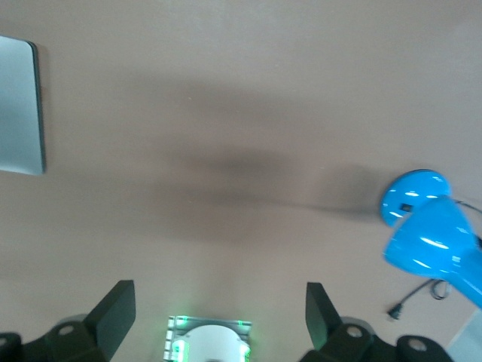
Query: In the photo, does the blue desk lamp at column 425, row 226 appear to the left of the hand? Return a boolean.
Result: False
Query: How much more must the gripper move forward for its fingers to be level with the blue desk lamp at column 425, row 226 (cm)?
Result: It's 16.5 cm.
